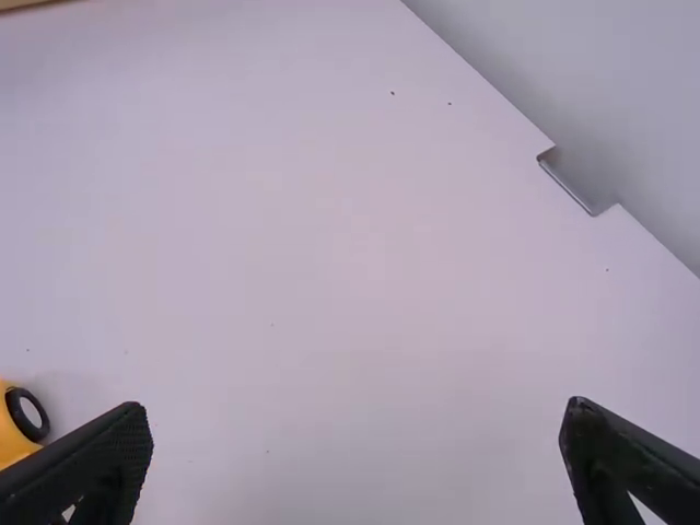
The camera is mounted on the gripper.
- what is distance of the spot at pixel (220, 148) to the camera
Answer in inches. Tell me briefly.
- Approximately 11.8 in.
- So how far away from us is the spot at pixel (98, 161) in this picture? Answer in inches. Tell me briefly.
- Maybe 11.1 in.
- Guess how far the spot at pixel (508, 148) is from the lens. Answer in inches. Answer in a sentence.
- The depth is 13.4 in.
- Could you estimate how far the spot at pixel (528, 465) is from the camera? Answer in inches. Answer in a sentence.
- It's 9.0 in away.
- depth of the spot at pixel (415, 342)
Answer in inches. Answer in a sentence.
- I'd estimate 9.9 in.
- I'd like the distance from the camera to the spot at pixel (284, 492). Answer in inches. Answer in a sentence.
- It's roughly 8.1 in from the lens.
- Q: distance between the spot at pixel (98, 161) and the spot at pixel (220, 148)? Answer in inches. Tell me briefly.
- Approximately 3.1 in.
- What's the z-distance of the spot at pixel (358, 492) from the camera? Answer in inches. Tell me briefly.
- About 8.3 in.
